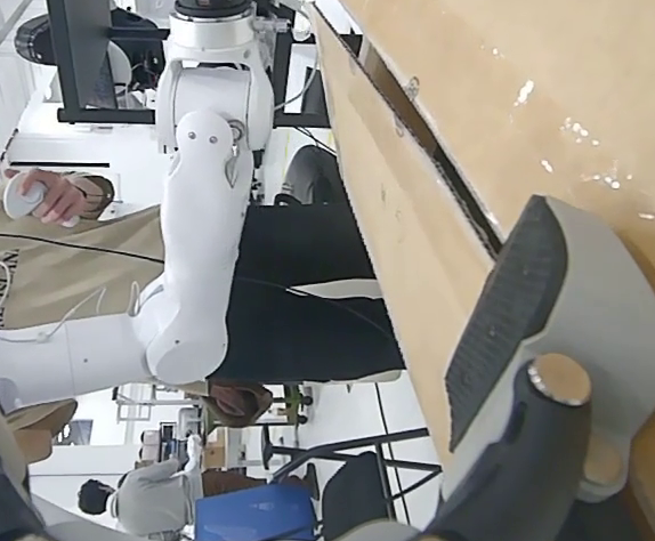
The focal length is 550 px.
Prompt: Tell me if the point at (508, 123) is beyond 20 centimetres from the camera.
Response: no

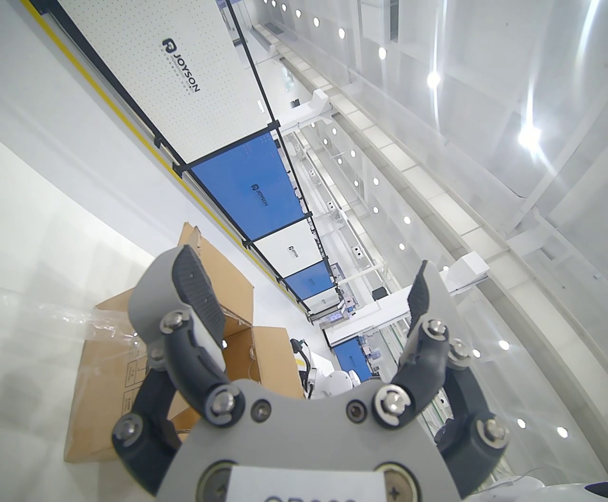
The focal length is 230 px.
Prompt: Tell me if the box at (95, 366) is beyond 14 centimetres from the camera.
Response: yes

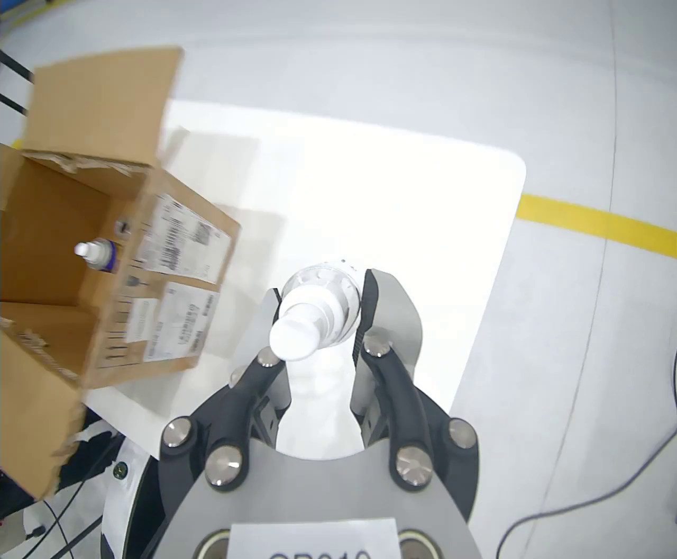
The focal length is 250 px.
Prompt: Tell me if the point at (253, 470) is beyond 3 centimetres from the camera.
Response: yes

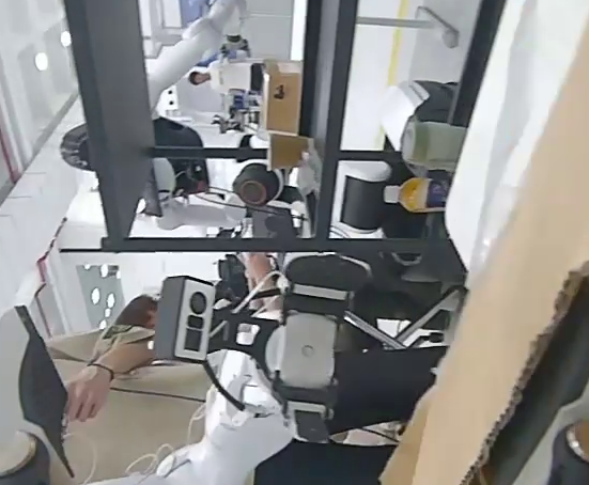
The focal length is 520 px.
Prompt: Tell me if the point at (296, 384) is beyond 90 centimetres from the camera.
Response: no

